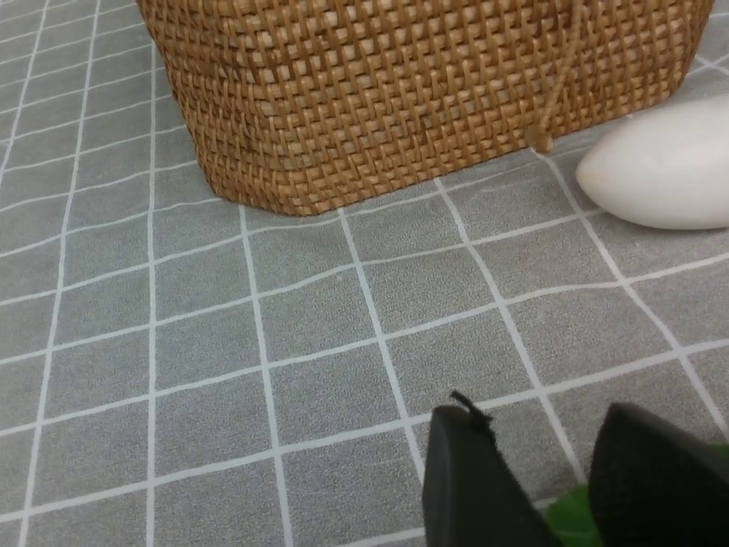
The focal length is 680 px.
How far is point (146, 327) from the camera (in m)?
0.318
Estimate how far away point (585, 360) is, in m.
0.252
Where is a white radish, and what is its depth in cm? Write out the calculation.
Location: (673, 170)
Endpoints: (662, 107), (662, 228)
Apparent size = 228 - 107 = 121 px
Real size ≈ 5.0 cm
Distance from the camera = focal length * real size / apparent size = 680 * 5.0 / 121 = 28.1 cm
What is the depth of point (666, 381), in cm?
23.9
